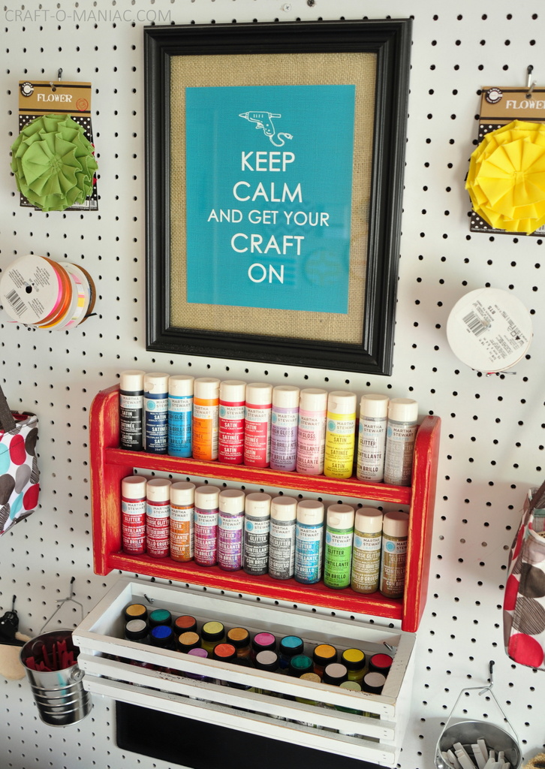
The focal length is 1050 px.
Given the ribbon spool at pixel (489,330) and the metal bucket at pixel (57,683), return the one farther from the camera. The metal bucket.
How far into the scene is the craft paint bottle at pixel (401,441), counting from the camera (m)? Around 1.22 m.
the depth at the pink paint bottle at pixel (284,426) (m)? Around 1.25 m.
How far off is the black picture frame at pixel (380,185) from the metal bucket at pixel (57,683) (m)? Around 0.77 m.
Estimate depth: the black picture frame at pixel (380,185). In m, please. Around 1.21 m.
How far does the ribbon spool at pixel (489,330) sit from the pink paint bottle at pixel (284,426) (m)? Around 0.27 m.
